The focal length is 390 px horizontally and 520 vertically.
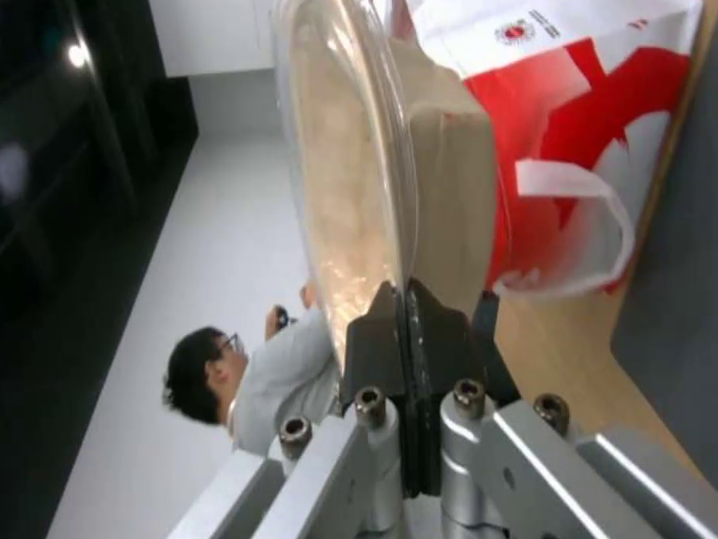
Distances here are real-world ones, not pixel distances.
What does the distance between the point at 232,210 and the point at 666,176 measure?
4095mm

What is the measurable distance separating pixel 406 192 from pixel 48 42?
4406 mm

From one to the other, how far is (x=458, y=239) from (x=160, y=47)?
5.018 m

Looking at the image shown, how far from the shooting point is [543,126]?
35.2 centimetres

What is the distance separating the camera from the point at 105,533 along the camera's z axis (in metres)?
2.404

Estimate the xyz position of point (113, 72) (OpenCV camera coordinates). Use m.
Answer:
(-2.439, -1.466, 3.862)

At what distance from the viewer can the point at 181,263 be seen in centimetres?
370.4

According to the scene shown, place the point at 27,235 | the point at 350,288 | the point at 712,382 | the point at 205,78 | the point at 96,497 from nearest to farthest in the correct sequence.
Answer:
the point at 350,288, the point at 712,382, the point at 96,497, the point at 27,235, the point at 205,78

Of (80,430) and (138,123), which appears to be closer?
(80,430)

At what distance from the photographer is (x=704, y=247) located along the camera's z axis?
40.2 centimetres

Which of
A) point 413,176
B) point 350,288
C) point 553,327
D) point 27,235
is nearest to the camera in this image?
point 413,176

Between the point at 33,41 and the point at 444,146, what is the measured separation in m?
4.284

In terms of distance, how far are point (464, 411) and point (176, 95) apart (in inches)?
210.87

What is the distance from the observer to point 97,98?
3471 mm

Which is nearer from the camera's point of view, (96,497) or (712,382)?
(712,382)

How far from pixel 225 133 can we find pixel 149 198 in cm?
124.9

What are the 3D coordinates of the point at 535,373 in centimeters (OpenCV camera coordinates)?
(35.1, 15.5, 75.5)

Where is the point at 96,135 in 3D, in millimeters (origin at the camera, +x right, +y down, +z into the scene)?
(-2562, -983, 3788)

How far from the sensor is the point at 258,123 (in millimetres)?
4974

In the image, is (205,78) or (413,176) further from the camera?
(205,78)

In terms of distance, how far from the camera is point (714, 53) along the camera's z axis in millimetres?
381

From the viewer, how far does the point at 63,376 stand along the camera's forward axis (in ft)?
9.444

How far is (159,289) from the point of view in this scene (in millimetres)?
3526
